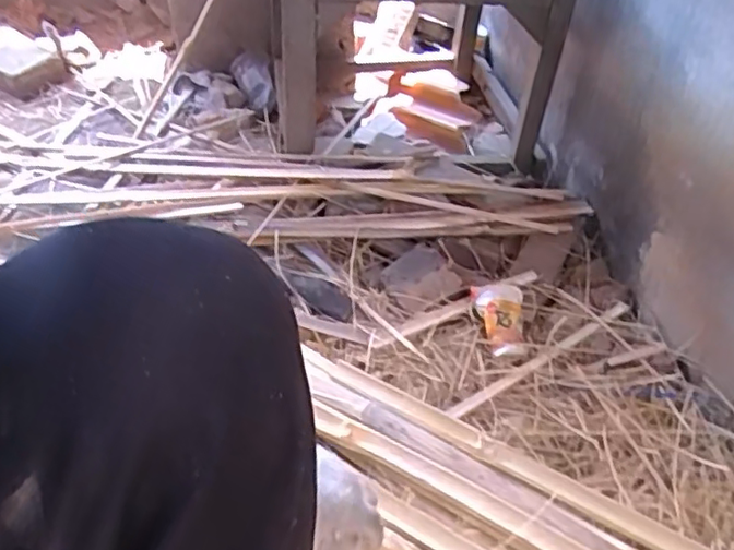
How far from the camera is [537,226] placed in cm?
103.4

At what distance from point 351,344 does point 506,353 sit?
0.688ft

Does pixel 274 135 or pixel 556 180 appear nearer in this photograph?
pixel 556 180

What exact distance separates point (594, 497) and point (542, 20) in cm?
68.7

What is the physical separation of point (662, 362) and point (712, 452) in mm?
146

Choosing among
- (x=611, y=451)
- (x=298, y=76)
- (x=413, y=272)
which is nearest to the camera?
(x=611, y=451)

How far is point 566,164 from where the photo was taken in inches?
46.01

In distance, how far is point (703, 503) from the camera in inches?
28.60

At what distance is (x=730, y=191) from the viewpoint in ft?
2.538

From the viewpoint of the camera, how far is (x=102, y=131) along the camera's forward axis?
133.6 cm

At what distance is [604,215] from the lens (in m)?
1.067

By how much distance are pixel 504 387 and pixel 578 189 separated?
0.436m

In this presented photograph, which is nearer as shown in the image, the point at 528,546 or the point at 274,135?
the point at 528,546

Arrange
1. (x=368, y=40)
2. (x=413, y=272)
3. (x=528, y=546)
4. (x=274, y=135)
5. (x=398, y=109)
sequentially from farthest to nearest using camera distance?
(x=368, y=40) → (x=398, y=109) → (x=274, y=135) → (x=413, y=272) → (x=528, y=546)

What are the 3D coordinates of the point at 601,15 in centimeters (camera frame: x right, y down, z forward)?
(36.0, -39.8, 99.4)

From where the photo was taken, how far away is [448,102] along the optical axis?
1.487 meters

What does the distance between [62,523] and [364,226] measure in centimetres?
91.1

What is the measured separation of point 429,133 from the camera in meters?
1.477

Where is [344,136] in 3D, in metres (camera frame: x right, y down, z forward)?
(-0.045, -0.291, 1.403)

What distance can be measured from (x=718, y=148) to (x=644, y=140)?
0.495 ft

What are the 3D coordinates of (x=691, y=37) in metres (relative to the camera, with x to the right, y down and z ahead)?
(0.390, -0.285, 0.773)

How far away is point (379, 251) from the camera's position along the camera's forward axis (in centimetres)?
108.3

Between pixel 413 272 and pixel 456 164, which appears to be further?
pixel 456 164
